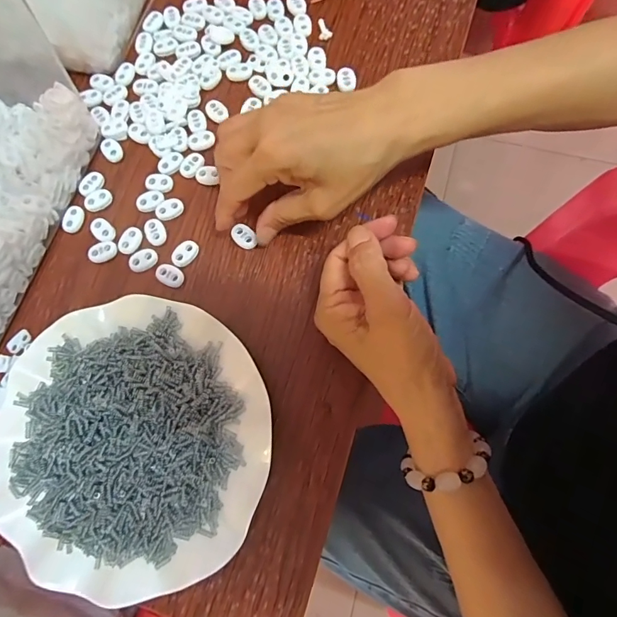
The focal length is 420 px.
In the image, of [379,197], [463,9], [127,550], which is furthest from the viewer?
[463,9]

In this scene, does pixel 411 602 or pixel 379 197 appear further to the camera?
pixel 411 602

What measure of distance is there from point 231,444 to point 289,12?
0.369 meters

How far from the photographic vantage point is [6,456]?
0.273 metres

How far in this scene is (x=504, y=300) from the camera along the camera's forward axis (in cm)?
42.8

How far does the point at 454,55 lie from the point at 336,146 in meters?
0.196

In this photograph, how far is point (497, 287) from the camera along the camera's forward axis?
0.429 m

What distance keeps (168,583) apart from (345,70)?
15.48 inches

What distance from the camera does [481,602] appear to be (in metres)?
0.245

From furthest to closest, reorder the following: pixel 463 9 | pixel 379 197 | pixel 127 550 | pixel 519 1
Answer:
pixel 519 1 → pixel 463 9 → pixel 379 197 → pixel 127 550

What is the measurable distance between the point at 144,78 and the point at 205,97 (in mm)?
59

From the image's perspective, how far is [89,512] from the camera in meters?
0.261

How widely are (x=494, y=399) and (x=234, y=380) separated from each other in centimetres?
28.8

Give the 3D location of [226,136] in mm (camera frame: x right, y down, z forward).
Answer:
(-57, -118, 286)

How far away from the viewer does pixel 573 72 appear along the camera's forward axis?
0.875ft

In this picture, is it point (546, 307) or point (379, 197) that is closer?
point (379, 197)

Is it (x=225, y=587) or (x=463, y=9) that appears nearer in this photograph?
(x=225, y=587)

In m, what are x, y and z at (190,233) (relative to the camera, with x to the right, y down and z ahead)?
(-0.094, -0.060, 0.331)

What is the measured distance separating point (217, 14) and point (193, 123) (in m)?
0.115

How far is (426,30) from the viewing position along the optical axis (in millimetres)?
374

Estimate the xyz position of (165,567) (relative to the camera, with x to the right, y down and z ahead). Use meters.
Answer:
(-0.087, 0.156, 0.252)

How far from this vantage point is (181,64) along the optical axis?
1.196 ft

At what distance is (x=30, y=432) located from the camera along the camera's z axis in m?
0.276
